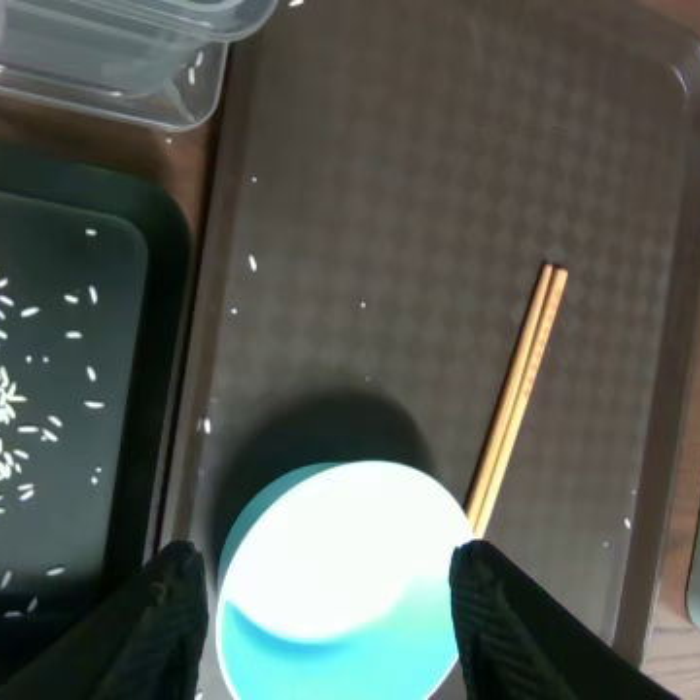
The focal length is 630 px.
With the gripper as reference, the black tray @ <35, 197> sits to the left.
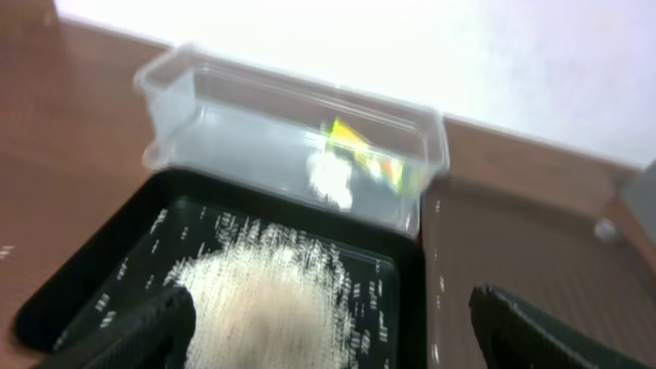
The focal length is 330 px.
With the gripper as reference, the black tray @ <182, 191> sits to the left.
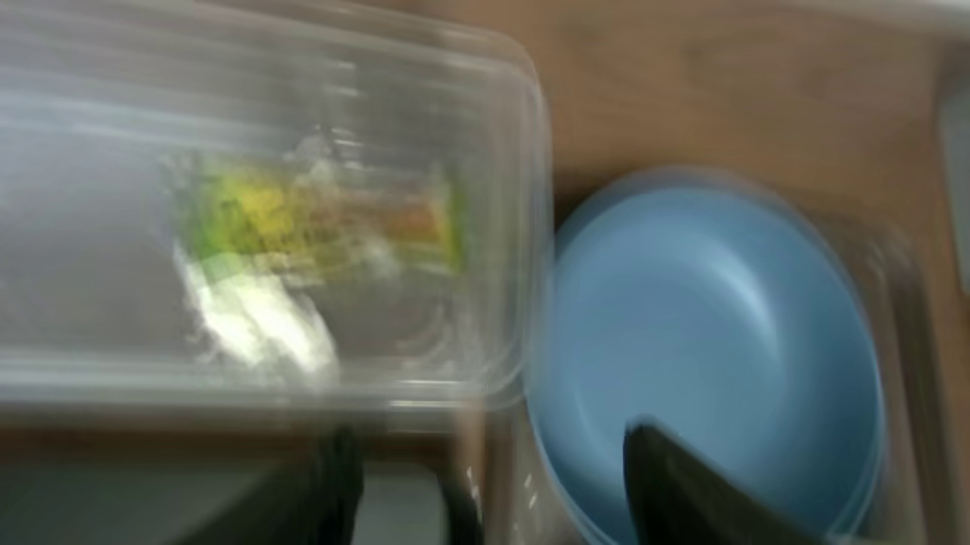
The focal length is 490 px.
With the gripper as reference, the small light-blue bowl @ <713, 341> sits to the right.
